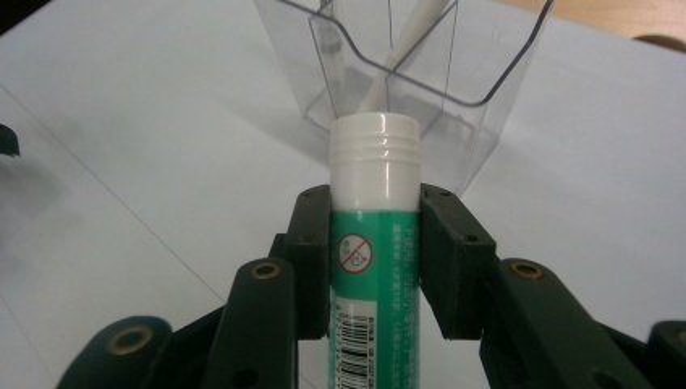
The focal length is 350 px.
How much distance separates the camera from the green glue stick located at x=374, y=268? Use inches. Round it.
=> About 3 inches
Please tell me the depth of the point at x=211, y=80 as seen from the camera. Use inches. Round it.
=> About 11 inches
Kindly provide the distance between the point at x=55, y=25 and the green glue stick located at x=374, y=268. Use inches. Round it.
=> About 18 inches
